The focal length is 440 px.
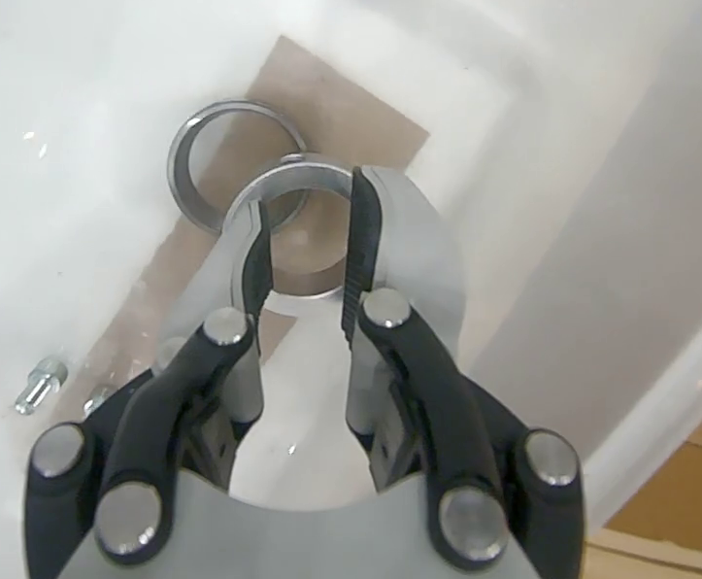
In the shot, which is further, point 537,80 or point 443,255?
point 537,80

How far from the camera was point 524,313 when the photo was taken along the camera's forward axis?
0.651ft

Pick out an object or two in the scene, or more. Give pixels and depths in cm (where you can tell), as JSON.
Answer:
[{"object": "small bolt", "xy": [40, 387], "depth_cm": 18.6}, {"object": "metal ring", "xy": [289, 178]}]

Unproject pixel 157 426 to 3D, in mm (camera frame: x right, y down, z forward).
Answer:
(-30, 20, 71)

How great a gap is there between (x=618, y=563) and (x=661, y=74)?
0.17 meters

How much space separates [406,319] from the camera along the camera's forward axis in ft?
0.29

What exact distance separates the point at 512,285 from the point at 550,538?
0.443 feet

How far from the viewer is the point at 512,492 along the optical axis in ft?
0.25

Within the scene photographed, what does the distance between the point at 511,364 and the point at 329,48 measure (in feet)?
0.50

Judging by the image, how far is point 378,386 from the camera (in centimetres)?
8.8

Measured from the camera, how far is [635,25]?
13.9 cm

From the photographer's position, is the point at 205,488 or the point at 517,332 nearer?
the point at 205,488

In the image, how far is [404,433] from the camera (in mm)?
79

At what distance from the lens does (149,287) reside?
169 mm

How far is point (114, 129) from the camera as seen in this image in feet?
0.44

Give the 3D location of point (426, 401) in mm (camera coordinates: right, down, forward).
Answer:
(12, 17, 76)

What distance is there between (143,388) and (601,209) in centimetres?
17.5

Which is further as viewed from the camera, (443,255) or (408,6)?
(408,6)
